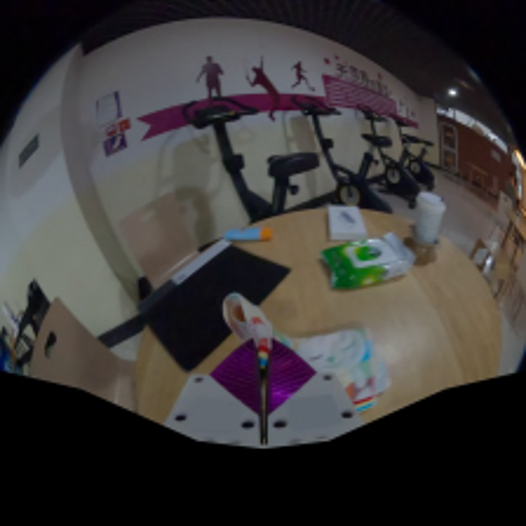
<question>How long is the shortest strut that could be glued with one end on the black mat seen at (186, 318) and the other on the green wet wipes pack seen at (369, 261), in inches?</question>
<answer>roughly 3 in</answer>
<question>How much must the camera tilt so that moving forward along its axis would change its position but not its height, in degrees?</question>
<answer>roughly 38°</answer>
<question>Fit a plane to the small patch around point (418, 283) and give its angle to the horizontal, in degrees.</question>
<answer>roughly 0°</answer>
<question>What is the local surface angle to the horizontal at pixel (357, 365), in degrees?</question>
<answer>roughly 4°</answer>
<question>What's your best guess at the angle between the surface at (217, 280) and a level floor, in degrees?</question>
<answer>roughly 4°</answer>
